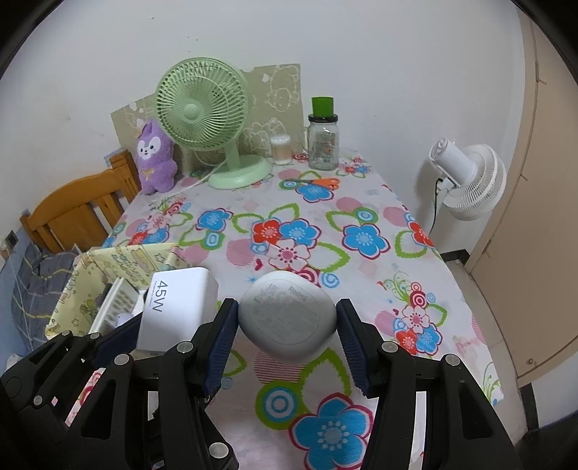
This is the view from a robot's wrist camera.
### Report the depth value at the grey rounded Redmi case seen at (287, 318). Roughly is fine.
Around 11 centimeters

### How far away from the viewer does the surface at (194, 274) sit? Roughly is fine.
Around 13 centimeters

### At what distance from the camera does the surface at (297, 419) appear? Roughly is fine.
Around 18 centimeters

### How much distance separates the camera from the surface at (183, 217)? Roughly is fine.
Around 45 centimeters

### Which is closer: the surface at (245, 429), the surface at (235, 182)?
The surface at (245, 429)

